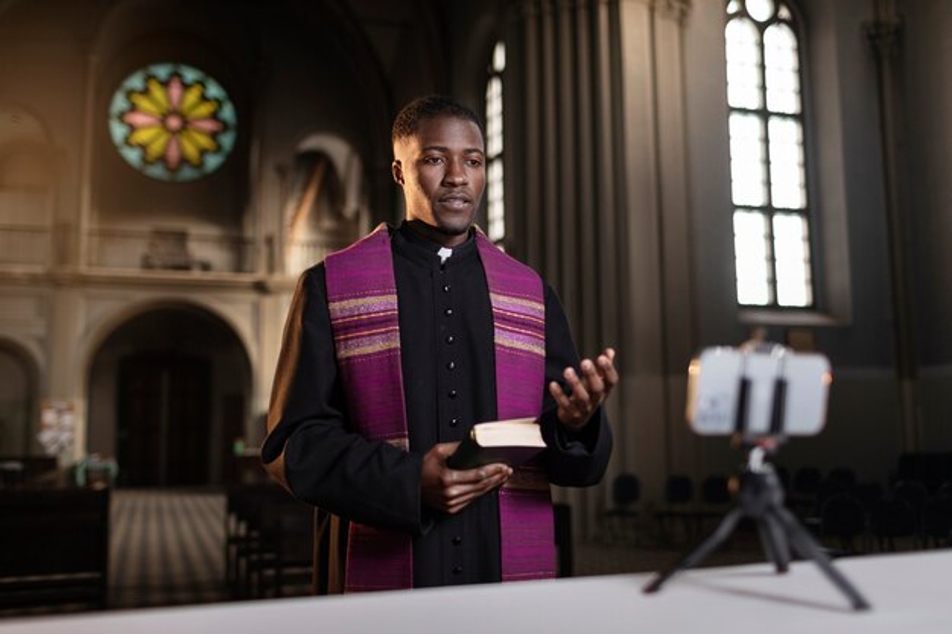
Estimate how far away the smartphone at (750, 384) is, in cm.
113.9
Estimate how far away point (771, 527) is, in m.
1.191
